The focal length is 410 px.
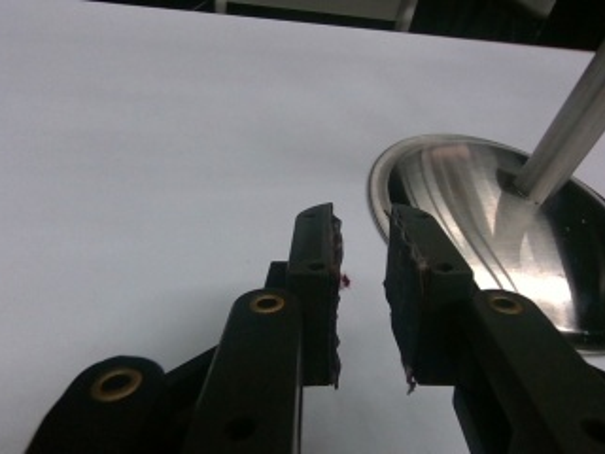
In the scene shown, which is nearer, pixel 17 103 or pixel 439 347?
pixel 439 347

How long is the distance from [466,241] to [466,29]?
234.9 cm

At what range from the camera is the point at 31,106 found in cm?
20.5

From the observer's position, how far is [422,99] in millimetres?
285

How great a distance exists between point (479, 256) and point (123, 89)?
20.3 cm

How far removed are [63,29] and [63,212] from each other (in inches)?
6.94

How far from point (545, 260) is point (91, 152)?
0.21 m

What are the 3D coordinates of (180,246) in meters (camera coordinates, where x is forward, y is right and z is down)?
(0.156, -0.045, 0.007)

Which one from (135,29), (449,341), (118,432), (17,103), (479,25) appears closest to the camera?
(118,432)

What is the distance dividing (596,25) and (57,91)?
1438 mm

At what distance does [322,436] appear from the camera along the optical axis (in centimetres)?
11.4

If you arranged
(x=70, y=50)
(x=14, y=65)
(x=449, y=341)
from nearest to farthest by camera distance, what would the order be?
(x=449, y=341) < (x=14, y=65) < (x=70, y=50)

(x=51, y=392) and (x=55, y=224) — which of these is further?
(x=55, y=224)

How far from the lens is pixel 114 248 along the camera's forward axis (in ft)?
0.49

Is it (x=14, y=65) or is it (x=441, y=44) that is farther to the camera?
(x=441, y=44)

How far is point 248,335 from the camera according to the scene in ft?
0.21

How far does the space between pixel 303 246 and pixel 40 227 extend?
11.6 cm

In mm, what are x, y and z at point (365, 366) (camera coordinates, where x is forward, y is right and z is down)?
(132, 21, 45)

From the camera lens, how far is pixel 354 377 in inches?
5.05

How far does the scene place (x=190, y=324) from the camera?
13.3 centimetres

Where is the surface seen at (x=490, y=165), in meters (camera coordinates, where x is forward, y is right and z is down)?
(0.224, 0.106, -0.034)

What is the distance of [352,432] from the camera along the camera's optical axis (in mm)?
116

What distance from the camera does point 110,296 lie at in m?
0.14
